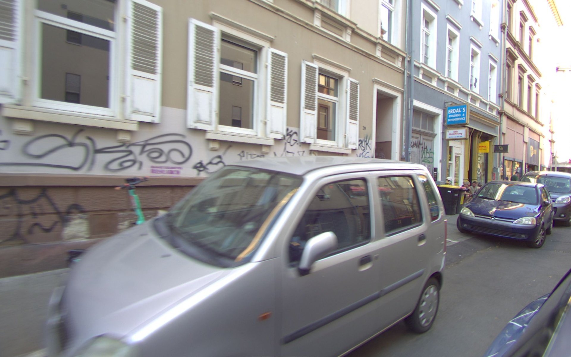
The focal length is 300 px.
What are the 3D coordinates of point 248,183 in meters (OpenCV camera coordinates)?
(-0.24, 0.06, 2.15)

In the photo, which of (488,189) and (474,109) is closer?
(488,189)

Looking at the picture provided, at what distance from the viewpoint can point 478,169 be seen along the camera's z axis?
46.9ft

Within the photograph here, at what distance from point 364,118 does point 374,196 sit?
16.6 ft

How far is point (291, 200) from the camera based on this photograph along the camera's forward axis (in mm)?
3271

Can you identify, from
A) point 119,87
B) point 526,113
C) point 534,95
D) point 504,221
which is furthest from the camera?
point 534,95

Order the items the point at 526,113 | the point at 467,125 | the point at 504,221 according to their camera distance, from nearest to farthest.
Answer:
the point at 504,221 < the point at 467,125 < the point at 526,113

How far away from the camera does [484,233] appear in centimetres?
756

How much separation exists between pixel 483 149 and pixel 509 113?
16.5 feet

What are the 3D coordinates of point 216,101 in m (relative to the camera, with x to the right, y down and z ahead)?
(-1.20, -1.31, 5.44)

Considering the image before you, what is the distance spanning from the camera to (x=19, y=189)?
3.71 metres

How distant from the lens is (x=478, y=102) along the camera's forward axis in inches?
560

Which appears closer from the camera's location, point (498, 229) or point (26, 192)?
point (26, 192)

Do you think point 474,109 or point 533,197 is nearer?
point 533,197

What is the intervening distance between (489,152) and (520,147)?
17.8 feet

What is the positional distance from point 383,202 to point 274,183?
213 centimetres

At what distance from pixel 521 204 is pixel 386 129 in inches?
168

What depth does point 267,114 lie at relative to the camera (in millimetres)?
6229

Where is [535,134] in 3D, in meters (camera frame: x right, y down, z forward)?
(18.76, -2.89, 21.86)

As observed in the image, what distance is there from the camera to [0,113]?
366 centimetres

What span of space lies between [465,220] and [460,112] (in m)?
5.74

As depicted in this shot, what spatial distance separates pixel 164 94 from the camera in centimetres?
492

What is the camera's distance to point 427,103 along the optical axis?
1074 cm
